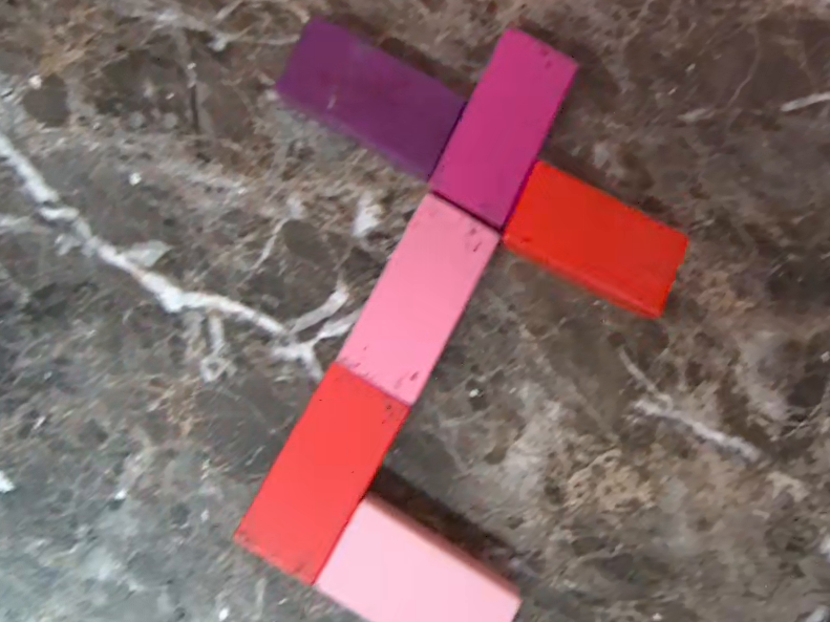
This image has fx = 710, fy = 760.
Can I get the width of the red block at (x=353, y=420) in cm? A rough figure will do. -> ~3 centimetres.
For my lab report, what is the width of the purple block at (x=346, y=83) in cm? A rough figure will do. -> ~3 centimetres.
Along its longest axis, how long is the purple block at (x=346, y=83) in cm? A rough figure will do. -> ~6 centimetres.
